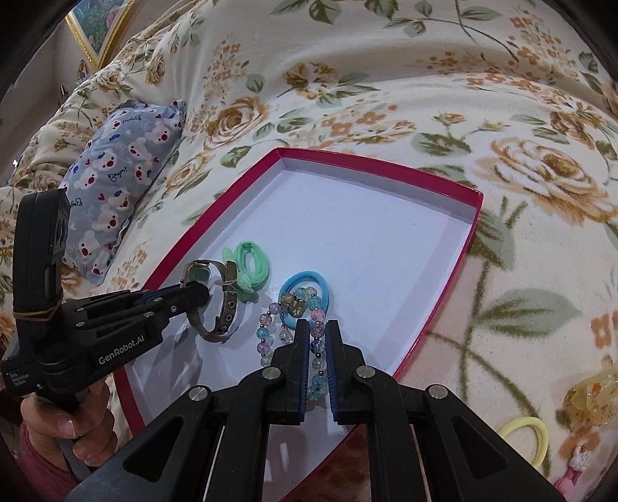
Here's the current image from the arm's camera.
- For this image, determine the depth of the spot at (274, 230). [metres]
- I'd say 0.206 metres.
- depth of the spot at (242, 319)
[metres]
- About 0.167 metres.
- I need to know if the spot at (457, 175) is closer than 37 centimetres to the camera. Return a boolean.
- true
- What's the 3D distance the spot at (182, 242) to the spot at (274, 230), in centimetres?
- Looks like 9.6 centimetres.
